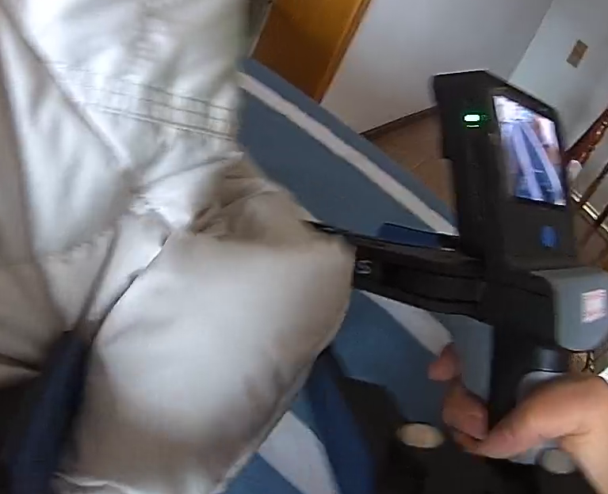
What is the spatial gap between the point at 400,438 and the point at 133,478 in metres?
0.051

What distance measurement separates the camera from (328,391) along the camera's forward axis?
98mm

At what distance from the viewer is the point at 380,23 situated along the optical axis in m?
1.552

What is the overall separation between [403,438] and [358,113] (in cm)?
196.6

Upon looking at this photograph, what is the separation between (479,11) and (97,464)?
253.3 cm

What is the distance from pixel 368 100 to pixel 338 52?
0.474 m

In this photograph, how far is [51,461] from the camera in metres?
0.074

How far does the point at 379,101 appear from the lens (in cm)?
202.8

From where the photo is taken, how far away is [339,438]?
88 millimetres

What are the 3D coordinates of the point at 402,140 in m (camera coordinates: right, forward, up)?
(0.493, 2.319, 0.508)

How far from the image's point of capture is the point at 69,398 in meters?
0.086

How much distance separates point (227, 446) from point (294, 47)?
1.590 meters

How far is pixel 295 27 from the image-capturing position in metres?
1.490

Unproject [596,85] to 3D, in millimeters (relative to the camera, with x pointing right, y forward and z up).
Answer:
(2285, 3063, 1127)

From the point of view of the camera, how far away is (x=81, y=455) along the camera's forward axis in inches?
3.27

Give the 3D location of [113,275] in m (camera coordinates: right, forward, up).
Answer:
(-0.043, 0.104, -0.007)

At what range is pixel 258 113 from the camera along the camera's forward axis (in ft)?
1.322

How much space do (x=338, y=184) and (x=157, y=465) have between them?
30.5 centimetres
